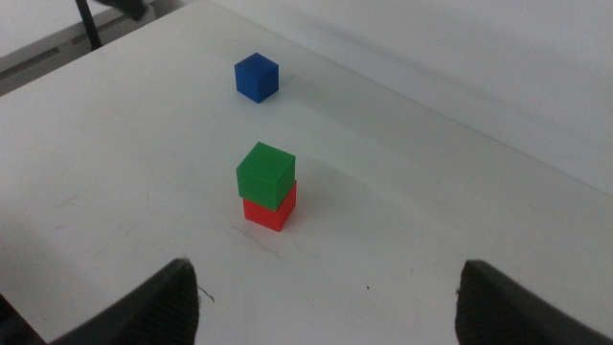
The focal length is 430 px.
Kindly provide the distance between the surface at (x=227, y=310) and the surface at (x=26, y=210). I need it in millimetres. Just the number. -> 303
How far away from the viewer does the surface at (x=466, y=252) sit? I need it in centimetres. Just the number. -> 56.0
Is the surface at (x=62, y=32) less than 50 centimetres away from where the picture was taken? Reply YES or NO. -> NO
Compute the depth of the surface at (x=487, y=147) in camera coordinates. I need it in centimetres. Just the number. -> 68.6
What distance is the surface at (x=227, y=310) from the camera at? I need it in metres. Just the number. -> 0.489
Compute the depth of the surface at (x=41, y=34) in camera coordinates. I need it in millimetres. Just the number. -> 796
